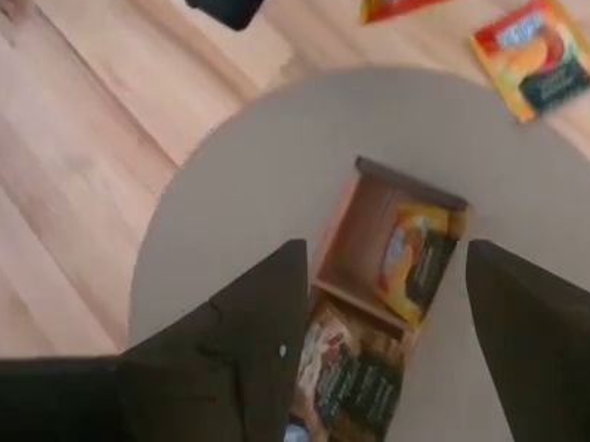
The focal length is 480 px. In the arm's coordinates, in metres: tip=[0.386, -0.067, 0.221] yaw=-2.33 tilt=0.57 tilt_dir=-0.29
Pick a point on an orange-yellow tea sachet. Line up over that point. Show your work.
Orange-yellow tea sachet: pixel (543, 62)
Spot straight below the gripper: (446, 255)
Offset right in the image ≈ 0.062 m
Offset up in the image ≈ 0.128 m
Image right, in the arm's axes = (cos(yaw), sin(yaw)) = (cos(-2.33), sin(-2.33)) = (-0.688, -0.725)
Image up, in the arm's axes = (-sin(yaw), cos(yaw)) = (0.725, -0.688)
Move = offset right * image right + offset up * image up = 0.062 * (-0.688, -0.725) + 0.128 * (0.725, -0.688) = (0.050, -0.133) m
Goal = tip + move = (0.386, -0.067) + (0.050, -0.133) = (0.436, -0.200) m
Distance to move = sqrt(0.050^2 + (-0.133)^2) = 0.142 m
Lined up before moving (within 0.02 m)? 0.142 >= 0.02, so no
